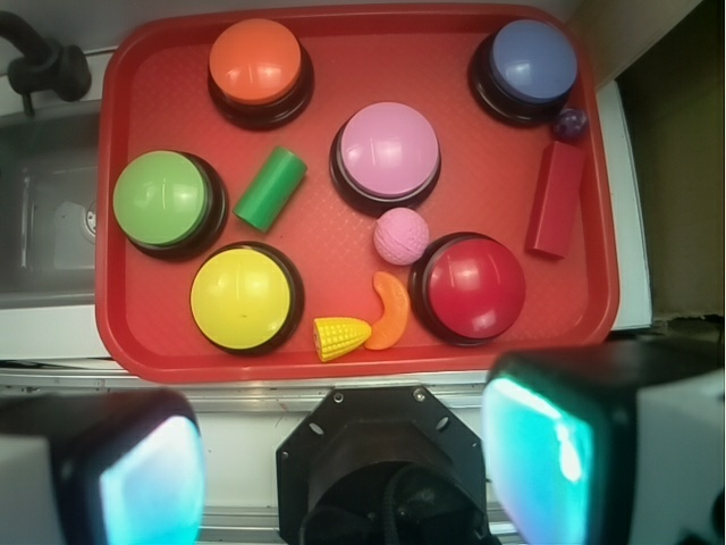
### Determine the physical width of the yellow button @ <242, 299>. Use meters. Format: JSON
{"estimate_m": 0.071}

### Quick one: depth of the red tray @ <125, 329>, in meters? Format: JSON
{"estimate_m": 0.287}

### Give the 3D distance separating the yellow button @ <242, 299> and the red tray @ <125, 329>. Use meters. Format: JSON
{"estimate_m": 0.109}

